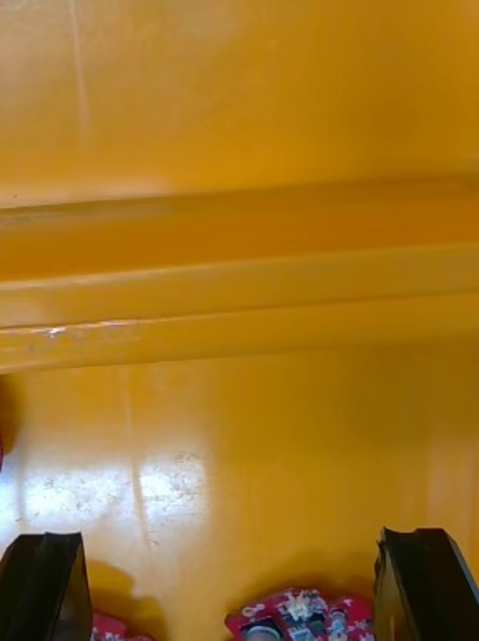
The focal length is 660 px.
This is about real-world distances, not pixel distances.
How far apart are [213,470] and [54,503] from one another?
70mm

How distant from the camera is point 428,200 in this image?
0.707 feet

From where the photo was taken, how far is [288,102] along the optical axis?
0.735 feet

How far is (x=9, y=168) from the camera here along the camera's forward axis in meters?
0.228

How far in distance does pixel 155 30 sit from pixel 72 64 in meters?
0.031

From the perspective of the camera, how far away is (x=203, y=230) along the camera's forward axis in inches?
7.97

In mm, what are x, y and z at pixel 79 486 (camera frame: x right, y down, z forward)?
(-68, 69, 285)

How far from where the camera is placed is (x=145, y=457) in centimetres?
28.0

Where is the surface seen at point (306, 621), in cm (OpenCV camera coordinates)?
(3.0, 13.1, 30.3)

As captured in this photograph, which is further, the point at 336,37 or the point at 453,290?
the point at 336,37

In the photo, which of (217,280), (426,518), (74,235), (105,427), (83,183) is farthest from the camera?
(426,518)

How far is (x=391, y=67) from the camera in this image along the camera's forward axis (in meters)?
0.221

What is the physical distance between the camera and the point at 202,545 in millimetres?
300

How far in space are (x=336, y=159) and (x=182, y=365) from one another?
0.101 m

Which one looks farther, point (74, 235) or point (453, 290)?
point (74, 235)

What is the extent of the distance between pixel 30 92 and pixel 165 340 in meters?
0.105

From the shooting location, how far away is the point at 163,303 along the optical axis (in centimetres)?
18.1

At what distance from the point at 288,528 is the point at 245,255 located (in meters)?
0.160

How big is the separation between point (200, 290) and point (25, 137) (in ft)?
0.317

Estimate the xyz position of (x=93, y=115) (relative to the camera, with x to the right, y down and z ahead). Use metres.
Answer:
(-0.051, -0.072, 0.223)

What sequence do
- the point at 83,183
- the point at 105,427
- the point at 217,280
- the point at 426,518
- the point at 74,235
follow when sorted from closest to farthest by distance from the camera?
the point at 217,280, the point at 74,235, the point at 83,183, the point at 105,427, the point at 426,518

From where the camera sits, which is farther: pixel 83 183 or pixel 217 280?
pixel 83 183

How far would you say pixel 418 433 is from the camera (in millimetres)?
281
